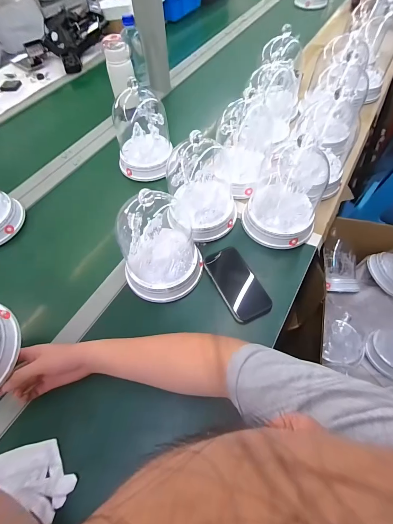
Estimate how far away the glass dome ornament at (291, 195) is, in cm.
52.5
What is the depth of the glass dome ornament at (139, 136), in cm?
64.1
